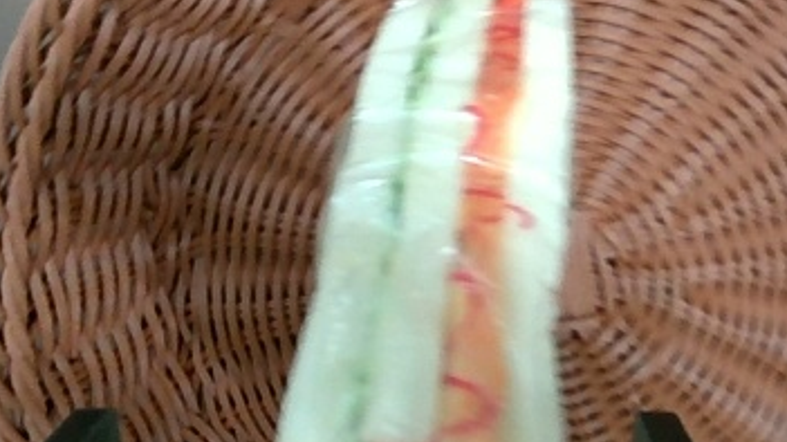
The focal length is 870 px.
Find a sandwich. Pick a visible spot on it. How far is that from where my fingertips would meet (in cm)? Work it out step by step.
Where the fingertips would meet: pixel (383, 425), depth ~ 16.3 cm
Sandwich: pixel (442, 292), depth ~ 16.3 cm
Ahead = object depth - fingertip depth = 16.3 - 16.3 = 0.0 cm
Right of the fingertips ~ 1.1 cm
Down from the fingertips ~ -2.5 cm
Total distance = sqrt(ahead**2 + right**2 + down**2) = sqrt(0.0**2 + 1.1**2 + (-2.5)**2) = 2.7 cm
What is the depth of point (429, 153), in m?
0.186
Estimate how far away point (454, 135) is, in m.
0.190
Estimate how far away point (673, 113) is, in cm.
25.1
